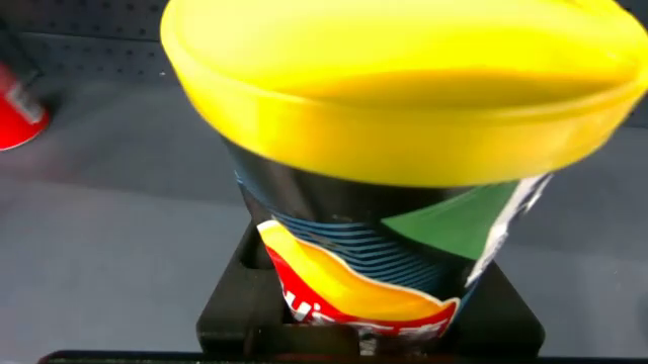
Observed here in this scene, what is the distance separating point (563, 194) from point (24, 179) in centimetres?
48.5

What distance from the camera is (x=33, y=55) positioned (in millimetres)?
376

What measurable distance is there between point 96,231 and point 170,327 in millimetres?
110

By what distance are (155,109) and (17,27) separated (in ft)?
0.533

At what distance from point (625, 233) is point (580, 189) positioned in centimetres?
4.7

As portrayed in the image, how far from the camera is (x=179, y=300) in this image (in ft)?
0.759

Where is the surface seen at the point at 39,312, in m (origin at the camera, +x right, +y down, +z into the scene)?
(-0.193, 0.087, 0.224)

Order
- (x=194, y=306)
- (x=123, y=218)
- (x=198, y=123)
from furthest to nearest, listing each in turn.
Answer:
(x=198, y=123), (x=123, y=218), (x=194, y=306)

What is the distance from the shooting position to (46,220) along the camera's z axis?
0.272 m

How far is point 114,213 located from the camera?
277mm

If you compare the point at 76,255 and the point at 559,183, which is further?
the point at 559,183

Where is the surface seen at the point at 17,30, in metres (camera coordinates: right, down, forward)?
(-0.330, -0.164, 0.355)

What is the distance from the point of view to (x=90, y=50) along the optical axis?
37.3 centimetres

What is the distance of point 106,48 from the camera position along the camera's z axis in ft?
1.221

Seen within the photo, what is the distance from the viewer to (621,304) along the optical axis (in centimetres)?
23.7

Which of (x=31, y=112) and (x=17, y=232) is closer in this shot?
(x=17, y=232)

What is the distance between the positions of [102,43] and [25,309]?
285 millimetres

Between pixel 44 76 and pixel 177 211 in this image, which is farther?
pixel 44 76

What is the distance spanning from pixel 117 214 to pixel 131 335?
10.6cm

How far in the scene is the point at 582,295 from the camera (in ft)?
0.787

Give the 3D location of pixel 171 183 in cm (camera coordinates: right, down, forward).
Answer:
(-13.9, 0.0, 30.0)

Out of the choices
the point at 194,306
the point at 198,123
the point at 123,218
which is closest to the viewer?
the point at 194,306

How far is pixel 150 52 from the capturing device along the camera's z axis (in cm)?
37.4
